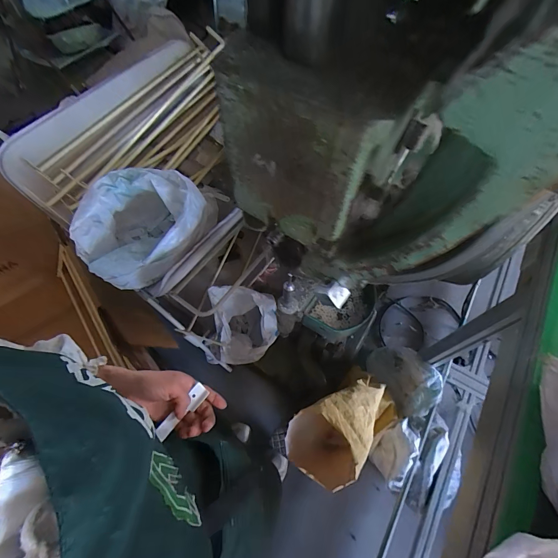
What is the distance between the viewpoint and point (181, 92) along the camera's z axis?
43.09 inches

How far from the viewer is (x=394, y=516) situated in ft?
3.63

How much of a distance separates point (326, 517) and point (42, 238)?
1561mm

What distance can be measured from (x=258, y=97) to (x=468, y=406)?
140.3 centimetres

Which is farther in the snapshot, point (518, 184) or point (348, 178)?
point (348, 178)

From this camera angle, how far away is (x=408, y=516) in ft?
3.59

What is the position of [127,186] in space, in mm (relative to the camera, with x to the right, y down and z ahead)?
(-363, -221, 737)

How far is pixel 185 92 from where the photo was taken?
1.10 metres

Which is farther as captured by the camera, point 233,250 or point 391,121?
point 233,250

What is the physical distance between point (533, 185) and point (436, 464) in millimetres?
1315

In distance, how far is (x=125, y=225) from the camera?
2.752 feet

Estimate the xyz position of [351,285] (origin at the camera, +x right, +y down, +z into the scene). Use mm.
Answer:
(62, 5, 263)

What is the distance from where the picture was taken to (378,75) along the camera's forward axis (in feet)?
0.52

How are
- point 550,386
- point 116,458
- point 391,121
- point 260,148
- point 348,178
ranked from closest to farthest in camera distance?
point 391,121
point 348,178
point 260,148
point 116,458
point 550,386

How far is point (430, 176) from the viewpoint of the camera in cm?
18.4

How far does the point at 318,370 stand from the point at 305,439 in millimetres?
262

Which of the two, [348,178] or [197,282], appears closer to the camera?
[348,178]

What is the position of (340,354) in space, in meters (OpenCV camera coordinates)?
(0.244, 0.299, 1.224)

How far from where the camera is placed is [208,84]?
1028mm

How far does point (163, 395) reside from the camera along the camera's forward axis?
1.333 ft

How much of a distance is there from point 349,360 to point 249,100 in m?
1.16

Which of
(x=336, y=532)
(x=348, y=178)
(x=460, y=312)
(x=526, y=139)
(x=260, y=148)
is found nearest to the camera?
(x=526, y=139)

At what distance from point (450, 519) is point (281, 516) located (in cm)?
61.8
